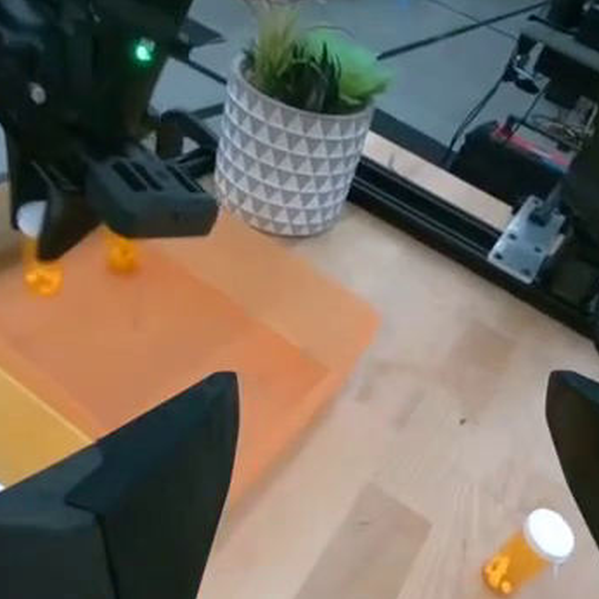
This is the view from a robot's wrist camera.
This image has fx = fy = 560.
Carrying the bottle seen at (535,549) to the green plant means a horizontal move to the left in the frame.
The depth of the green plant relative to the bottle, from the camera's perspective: farther.
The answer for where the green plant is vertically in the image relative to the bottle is up.
